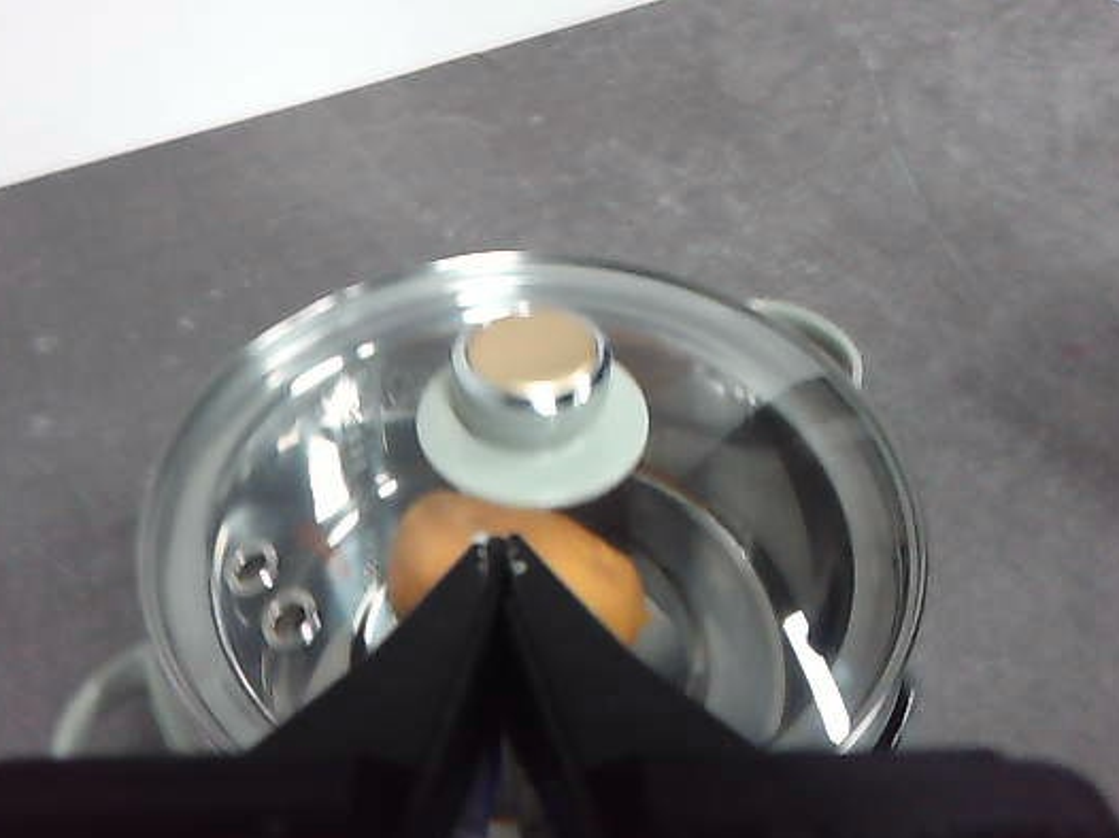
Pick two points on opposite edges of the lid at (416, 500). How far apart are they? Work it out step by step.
Physical size ≈ 24.3 cm
Opposite edges: (147, 500), (911, 500)
Size in the image = 911 - 147 = 764 px
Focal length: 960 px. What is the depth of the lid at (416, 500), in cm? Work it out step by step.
Distance from the camera = focal length · physical size / size in the image = 960 · 24.3 / 764 = 30.5 cm
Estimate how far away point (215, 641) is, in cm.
28.6
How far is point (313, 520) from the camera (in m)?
0.36
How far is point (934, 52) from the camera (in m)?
0.83
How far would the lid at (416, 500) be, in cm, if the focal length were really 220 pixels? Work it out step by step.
Distance from the camera = focal length · physical size / size in the image = 220 · 24.3 / 764 = 7.0 cm
